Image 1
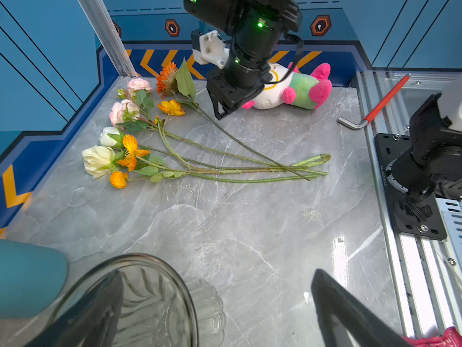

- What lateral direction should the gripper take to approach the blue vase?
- left
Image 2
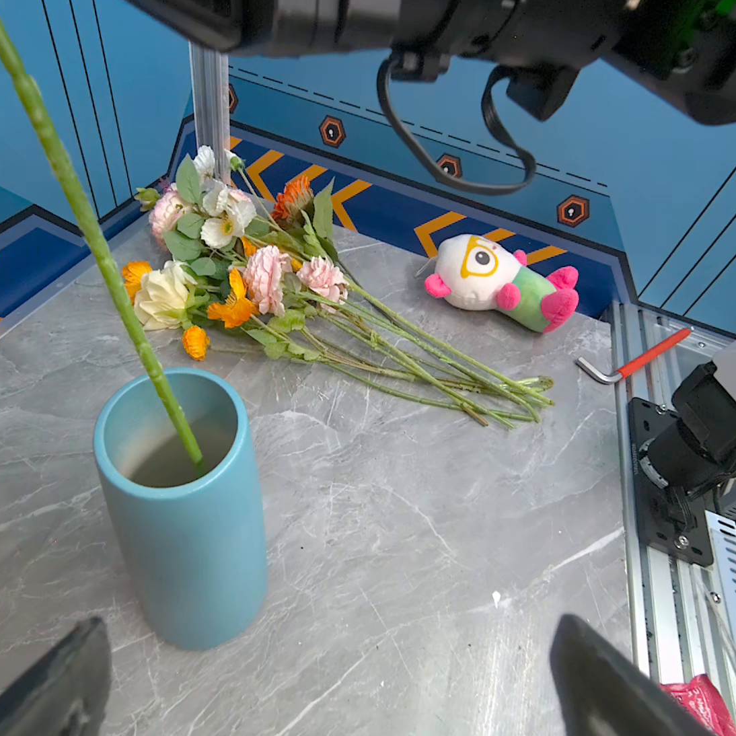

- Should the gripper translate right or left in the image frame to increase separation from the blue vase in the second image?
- right
